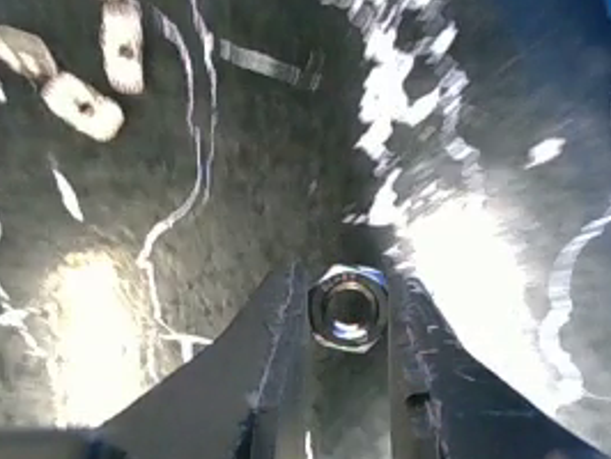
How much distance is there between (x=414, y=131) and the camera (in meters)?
0.191

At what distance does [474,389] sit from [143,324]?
0.114 m

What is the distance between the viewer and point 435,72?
0.190 m

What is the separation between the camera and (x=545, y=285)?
0.631ft

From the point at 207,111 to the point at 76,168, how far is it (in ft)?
0.100

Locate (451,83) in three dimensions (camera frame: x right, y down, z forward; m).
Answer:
(0.031, -0.031, 0.190)

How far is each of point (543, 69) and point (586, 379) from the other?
0.068 meters

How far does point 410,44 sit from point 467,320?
0.199 feet

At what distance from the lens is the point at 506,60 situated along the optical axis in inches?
7.44

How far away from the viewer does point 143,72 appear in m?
0.191

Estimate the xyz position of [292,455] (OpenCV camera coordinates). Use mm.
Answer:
(-1, 29, 118)

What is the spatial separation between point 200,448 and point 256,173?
0.387 feet

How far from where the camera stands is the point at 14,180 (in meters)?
0.194

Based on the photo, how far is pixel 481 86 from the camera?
0.622 feet

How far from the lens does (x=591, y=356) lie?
0.634 ft

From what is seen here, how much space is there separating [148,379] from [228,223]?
0.038m

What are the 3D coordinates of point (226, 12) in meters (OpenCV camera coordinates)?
(-0.017, -0.046, 0.190)

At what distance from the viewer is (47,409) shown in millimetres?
198

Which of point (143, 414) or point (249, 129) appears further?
point (249, 129)

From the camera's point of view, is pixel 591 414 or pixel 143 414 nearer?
pixel 143 414
